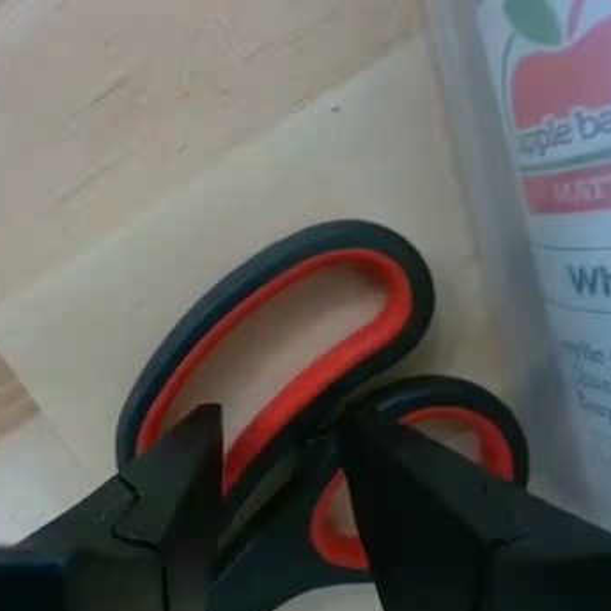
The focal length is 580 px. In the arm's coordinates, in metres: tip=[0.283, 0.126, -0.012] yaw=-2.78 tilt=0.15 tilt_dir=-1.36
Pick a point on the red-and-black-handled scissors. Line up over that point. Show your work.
Red-and-black-handled scissors: pixel (280, 537)
Where the gripper would land: (289, 424)
Error right in the image ≈ -0.001 m
Error up in the image ≈ -0.022 m
Image right, in the arm's axes = (cos(yaw), sin(yaw)) = (cos(-2.78), sin(-2.78)) = (-0.935, -0.354)
Image up, in the arm's axes = (-sin(yaw), cos(yaw)) = (0.354, -0.935)
Move = error right · image right + error up · image up = -0.001 · (-0.935, -0.354) + (-0.022) · (0.354, -0.935) = (-0.007, 0.021) m
New position = tip + move = (0.283, 0.126) + (-0.007, 0.021) = (0.276, 0.147) m
Length of the move = √((-0.007)² + 0.021²) = 0.022 m
Lined up already (within 0.02 m)? 0.022 ≥ 0.02, so no
